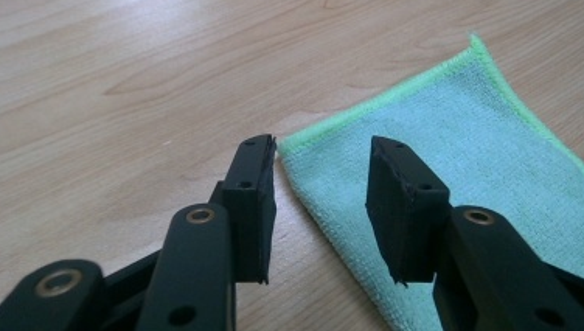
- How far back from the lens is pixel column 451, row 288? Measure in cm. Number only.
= 7.0
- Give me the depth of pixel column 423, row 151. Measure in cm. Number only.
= 15.4
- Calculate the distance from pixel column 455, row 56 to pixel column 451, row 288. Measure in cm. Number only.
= 15.9
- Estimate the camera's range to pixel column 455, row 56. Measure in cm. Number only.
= 18.9
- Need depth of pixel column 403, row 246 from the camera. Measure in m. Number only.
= 0.076
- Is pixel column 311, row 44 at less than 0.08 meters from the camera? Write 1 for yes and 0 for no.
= 0
